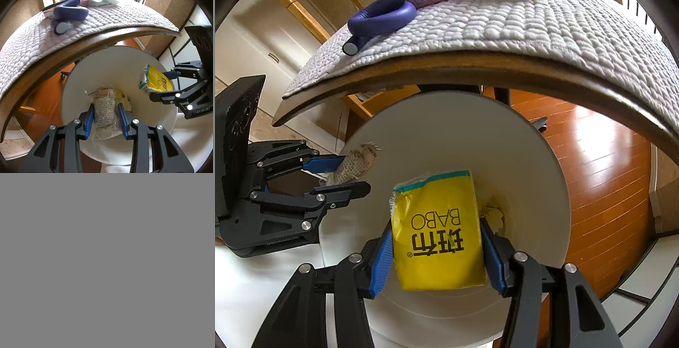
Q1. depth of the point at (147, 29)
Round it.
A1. about 8cm

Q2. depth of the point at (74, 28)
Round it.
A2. about 6cm

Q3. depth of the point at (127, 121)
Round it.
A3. about 8cm

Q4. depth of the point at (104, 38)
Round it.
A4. about 6cm

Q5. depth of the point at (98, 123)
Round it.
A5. about 10cm

